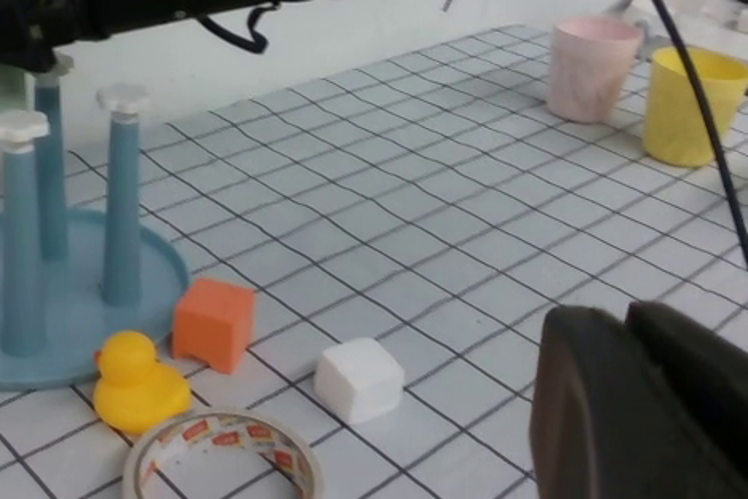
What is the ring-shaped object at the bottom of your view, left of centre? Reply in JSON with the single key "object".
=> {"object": "roll of tape"}
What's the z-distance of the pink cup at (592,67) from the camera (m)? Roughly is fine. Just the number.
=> 0.96
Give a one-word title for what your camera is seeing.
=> Tabletop
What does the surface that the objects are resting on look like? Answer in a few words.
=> White with a black grid pattern
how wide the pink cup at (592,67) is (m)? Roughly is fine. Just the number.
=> 0.07
